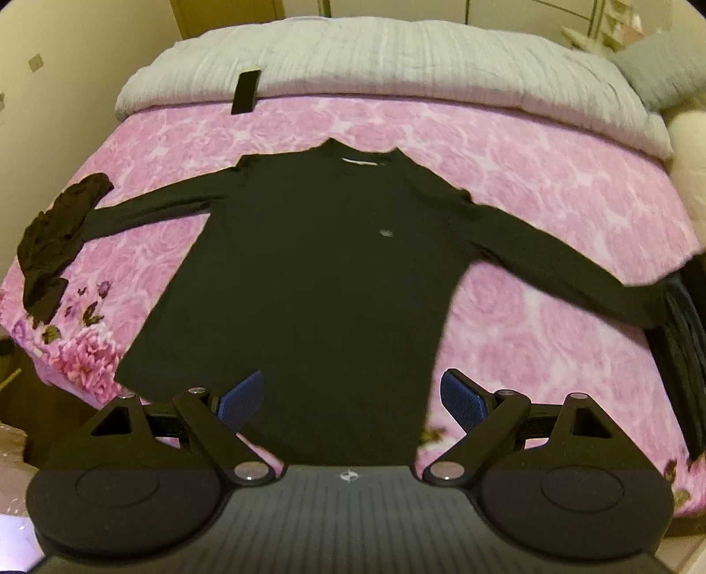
Measured point to point, the pink spread at 530,186 and the small chest logo at 385,233 are 34.1 cm apart.
The distance between the lens and the surface at 373,159 is 63.7 cm.
From the viewpoint of this photo, the small chest logo at 385,233 is 53.5 cm away.
The distance between the lens and the pink spread at 530,186 is 58.1 cm.
In this photo, of the surface at 541,336 and the surface at 381,235, the more distant one is the surface at 381,235.
The surface at 419,170 sits 60.4 cm from the camera.
Along the camera's viewing axis, the surface at 359,215 is 55.9 cm out.
